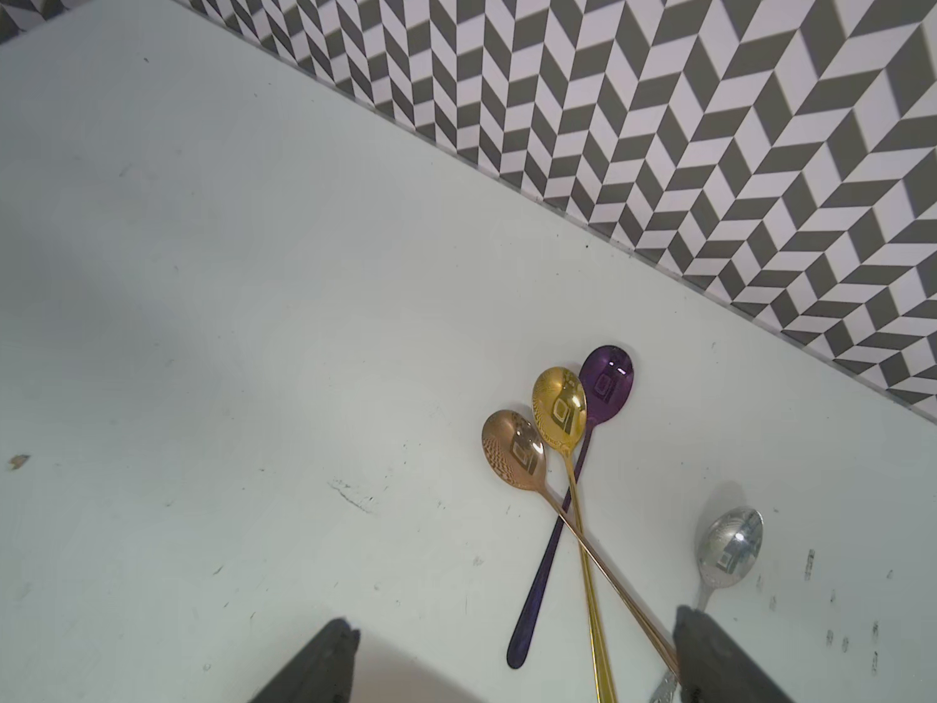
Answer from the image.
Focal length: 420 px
end effector lateral offset to the silver spoon at (730, 547)	16.4 cm to the right
the copper spoon at (513, 446) lateral position vs fingertips	1.7 cm to the right
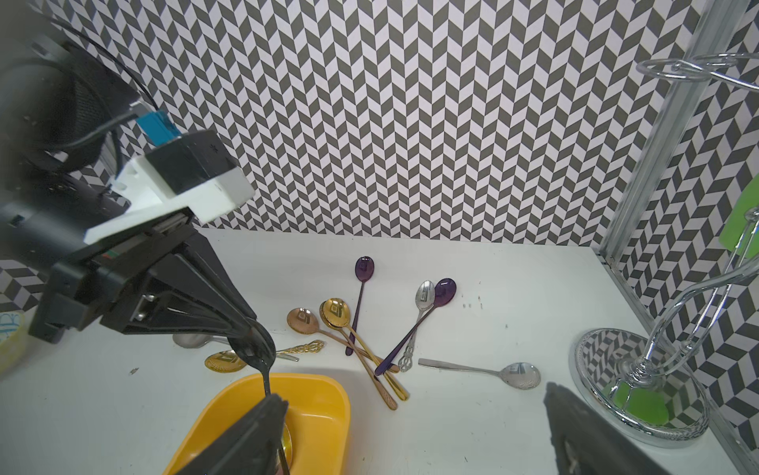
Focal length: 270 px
end effector lateral offset to the dark purple spoon at (446, 285)	9.2 cm to the right
the silver spoon at (520, 375) lateral position vs fingertips	17.1 cm to the right
